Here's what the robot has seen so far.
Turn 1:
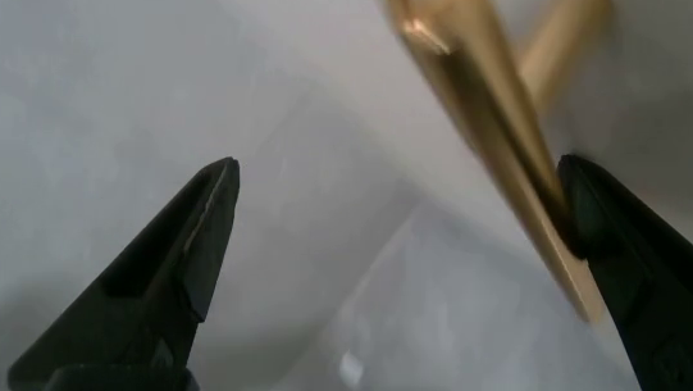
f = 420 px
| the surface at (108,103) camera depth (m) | 0.46 |
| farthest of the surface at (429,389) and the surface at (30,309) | surface at (429,389) |
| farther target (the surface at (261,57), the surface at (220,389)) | surface at (220,389) |
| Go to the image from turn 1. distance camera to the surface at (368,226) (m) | 0.80 |
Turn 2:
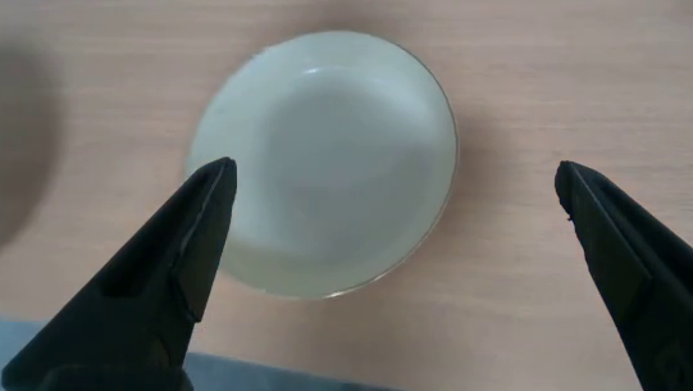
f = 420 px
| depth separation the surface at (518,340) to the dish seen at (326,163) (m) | 0.05 |
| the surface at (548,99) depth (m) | 0.22 |
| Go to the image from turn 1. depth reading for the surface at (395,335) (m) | 0.79 |
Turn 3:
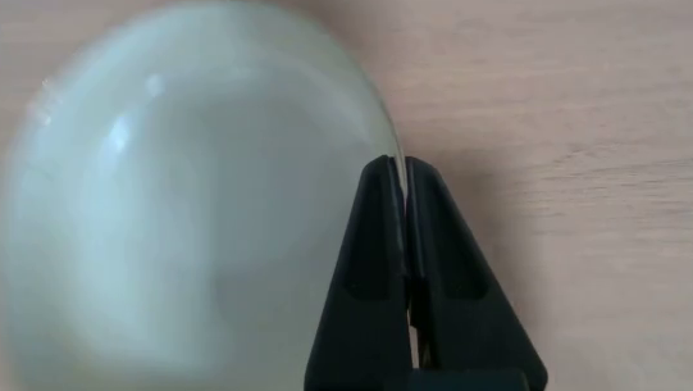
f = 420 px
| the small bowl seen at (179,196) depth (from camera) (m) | 0.16 |
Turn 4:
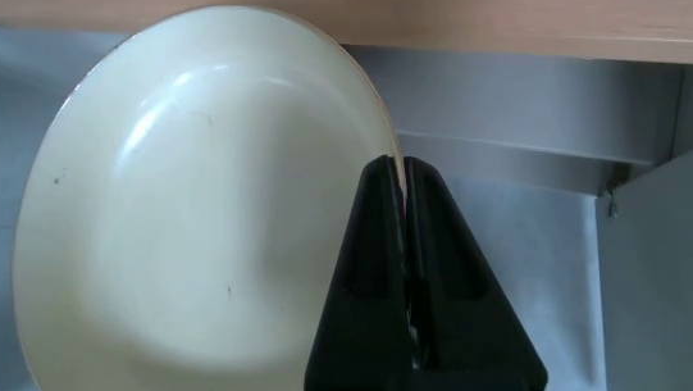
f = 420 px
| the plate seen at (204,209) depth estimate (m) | 0.16 |
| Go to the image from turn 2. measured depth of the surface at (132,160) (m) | 0.27 |
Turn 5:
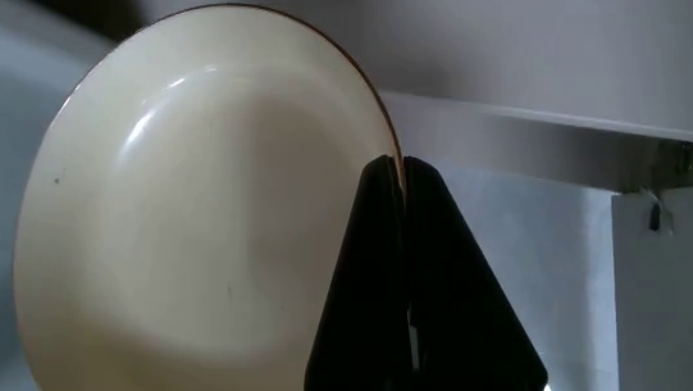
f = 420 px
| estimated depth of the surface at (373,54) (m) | 0.26 |
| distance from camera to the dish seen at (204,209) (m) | 0.17 |
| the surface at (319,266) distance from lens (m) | 0.16 |
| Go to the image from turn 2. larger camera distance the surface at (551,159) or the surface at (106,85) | surface at (106,85) |
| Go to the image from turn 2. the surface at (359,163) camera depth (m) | 0.23 |
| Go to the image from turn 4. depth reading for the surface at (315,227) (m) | 0.15 |
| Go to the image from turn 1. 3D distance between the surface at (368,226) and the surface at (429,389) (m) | 0.30 |
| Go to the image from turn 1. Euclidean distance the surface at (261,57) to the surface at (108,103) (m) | 0.18 |
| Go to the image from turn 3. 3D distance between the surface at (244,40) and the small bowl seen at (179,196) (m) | 0.06 |
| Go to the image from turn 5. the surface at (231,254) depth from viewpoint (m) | 0.17 |
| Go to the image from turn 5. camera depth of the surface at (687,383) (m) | 0.30 |
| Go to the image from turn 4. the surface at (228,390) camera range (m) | 0.15 |
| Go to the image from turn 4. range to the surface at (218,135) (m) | 0.16 |
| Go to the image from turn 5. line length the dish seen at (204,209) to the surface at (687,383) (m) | 0.37 |
